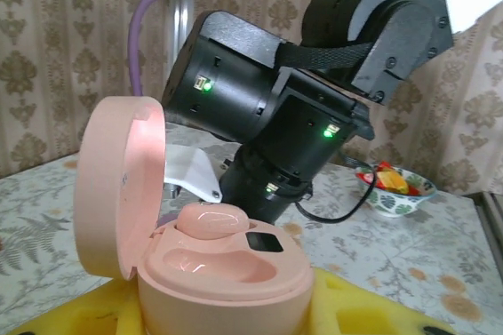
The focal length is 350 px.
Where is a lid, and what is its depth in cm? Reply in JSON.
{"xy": [121, 170], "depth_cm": 5.9}
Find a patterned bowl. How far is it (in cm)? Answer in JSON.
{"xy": [387, 203], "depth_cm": 52.4}
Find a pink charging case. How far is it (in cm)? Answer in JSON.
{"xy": [225, 281], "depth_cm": 6.5}
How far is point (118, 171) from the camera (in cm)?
5.9
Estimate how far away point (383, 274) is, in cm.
42.1
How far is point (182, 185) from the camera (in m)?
0.260
